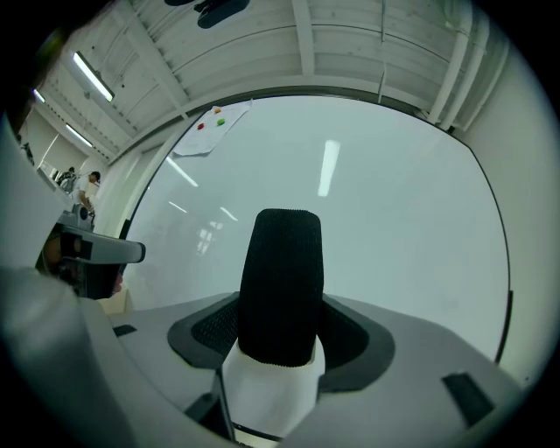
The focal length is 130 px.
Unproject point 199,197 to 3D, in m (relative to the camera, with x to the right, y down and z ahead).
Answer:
(-0.164, -0.059, 0.238)

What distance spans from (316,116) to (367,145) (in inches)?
6.19

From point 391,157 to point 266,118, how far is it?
0.325 m

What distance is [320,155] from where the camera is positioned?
224 millimetres

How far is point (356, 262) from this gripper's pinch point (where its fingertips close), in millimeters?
115

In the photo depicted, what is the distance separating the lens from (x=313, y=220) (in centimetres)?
9.2

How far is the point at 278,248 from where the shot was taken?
0.271 feet

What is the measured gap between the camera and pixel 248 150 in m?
0.261

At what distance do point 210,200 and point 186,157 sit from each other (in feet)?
0.731

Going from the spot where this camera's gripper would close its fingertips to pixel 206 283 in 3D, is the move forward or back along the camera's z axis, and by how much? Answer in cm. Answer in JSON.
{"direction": "forward", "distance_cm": 6.9}

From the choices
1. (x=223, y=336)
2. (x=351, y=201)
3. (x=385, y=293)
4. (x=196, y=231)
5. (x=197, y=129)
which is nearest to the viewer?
(x=223, y=336)

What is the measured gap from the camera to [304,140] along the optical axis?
0.246m

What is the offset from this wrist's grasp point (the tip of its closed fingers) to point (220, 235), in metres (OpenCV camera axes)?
(-0.089, -0.038, 0.092)

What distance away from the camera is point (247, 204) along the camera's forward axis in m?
0.210

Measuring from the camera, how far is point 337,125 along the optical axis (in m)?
0.253

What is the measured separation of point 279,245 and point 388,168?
0.259 metres

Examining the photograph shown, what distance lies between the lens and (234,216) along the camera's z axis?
206 millimetres

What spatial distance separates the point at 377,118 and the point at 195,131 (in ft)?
1.929

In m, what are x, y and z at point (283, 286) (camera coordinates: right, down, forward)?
(0.001, 0.035, 0.073)

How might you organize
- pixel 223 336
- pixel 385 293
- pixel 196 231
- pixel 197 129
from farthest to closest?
pixel 197 129
pixel 196 231
pixel 385 293
pixel 223 336

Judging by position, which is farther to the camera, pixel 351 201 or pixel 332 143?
pixel 332 143

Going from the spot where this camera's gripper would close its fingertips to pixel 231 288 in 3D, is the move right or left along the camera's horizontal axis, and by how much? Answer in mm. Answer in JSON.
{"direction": "left", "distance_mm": 61}

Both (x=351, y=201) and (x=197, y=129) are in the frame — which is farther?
(x=197, y=129)

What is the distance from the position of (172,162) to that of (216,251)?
0.361 metres

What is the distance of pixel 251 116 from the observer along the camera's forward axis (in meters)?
0.324

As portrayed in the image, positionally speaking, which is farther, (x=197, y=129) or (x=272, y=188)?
(x=197, y=129)

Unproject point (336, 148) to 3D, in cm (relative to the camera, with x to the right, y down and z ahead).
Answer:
(11.0, -15.4, 22.5)
